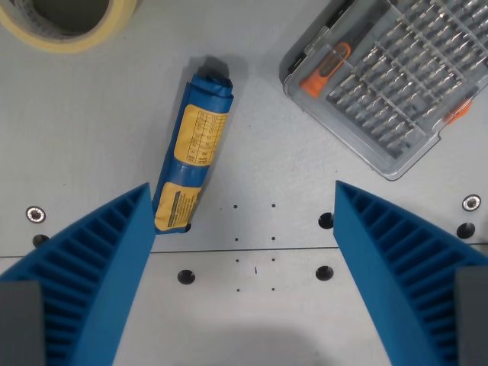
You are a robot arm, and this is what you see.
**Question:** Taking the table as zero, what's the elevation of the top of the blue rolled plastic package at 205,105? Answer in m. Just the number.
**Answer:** 0.031

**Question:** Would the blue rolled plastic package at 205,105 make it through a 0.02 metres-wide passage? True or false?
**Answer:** False

